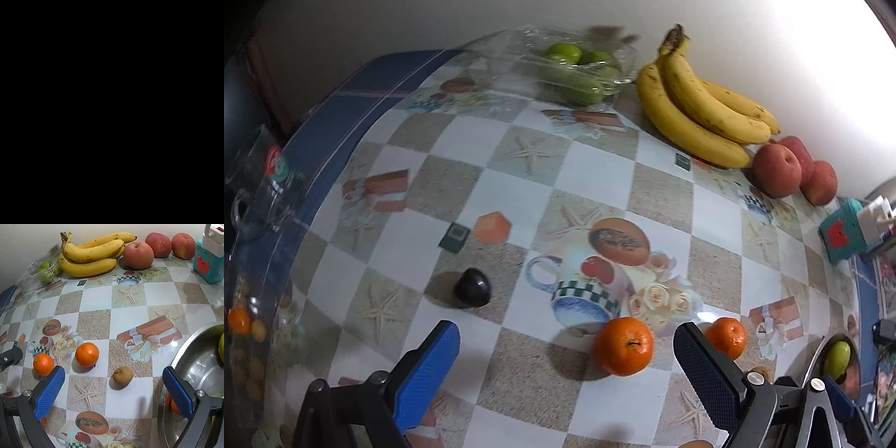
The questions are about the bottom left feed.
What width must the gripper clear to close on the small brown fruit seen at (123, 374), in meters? I'd put it at 0.027 m.
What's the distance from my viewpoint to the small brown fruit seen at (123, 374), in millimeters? The depth is 152 mm.
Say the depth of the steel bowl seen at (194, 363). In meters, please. I'd say 0.151 m.
